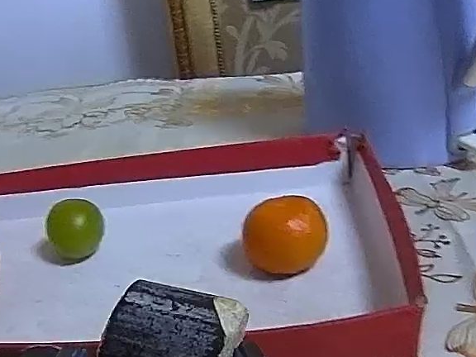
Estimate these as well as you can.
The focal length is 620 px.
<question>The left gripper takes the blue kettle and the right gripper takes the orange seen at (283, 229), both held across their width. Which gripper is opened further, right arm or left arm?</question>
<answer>Left arm.</answer>
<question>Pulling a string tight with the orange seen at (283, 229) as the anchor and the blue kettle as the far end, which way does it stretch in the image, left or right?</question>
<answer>Right.</answer>
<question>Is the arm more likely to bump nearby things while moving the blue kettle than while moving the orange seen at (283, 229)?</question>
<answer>Yes.</answer>
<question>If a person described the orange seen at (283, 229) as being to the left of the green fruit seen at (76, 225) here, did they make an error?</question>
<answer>Yes.</answer>
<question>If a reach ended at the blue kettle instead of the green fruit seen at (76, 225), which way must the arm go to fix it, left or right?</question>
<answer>Left.</answer>
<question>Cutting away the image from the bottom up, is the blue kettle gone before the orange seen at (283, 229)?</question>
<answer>No.</answer>
